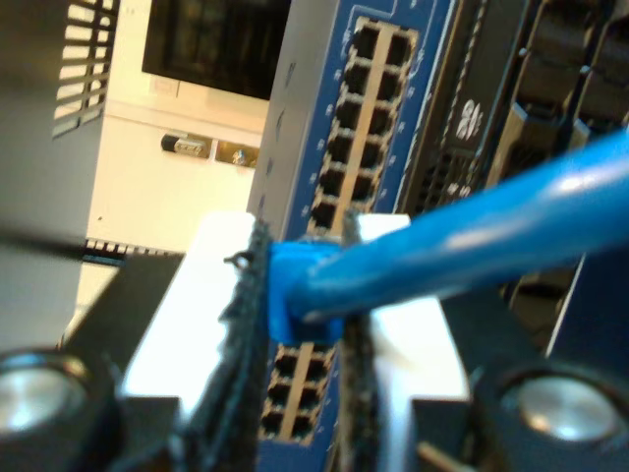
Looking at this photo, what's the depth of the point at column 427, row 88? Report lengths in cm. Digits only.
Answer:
24
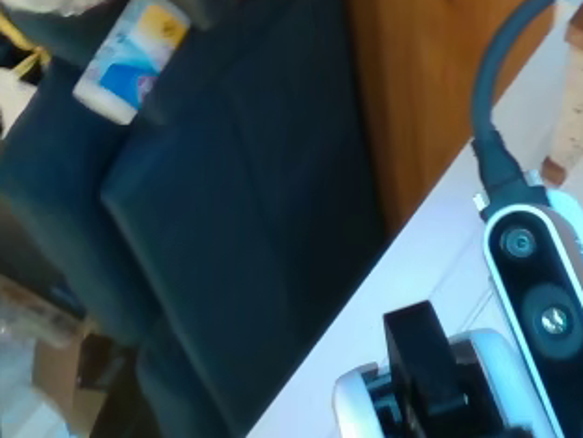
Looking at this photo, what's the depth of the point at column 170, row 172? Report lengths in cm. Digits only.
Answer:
231
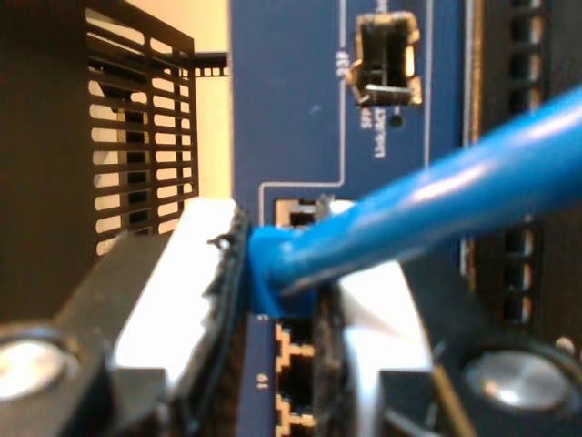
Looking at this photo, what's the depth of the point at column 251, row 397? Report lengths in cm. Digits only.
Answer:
11
